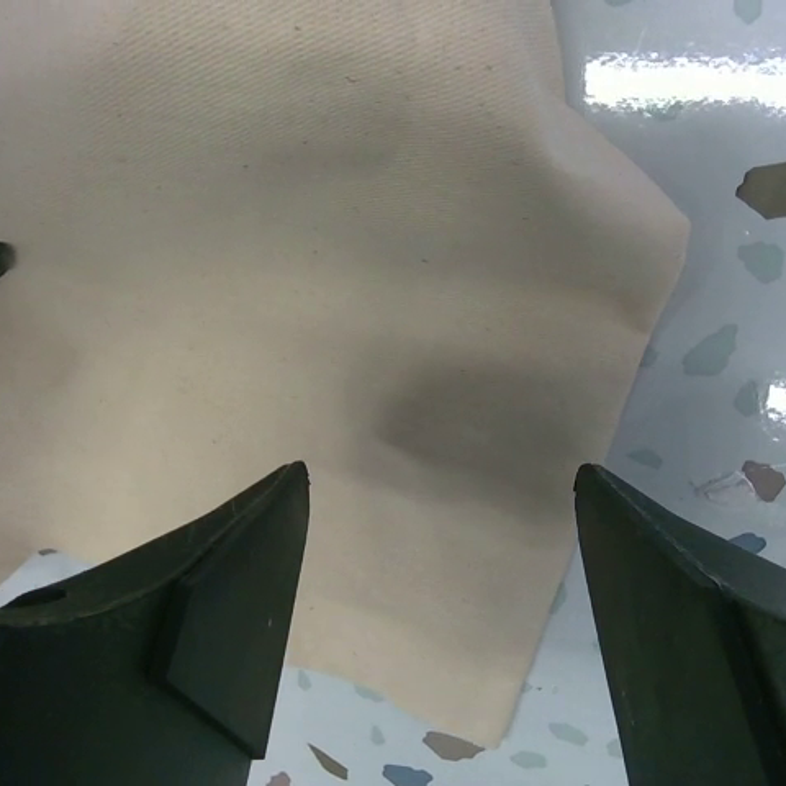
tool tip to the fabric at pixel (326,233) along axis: 0.044m
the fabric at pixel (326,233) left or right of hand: left
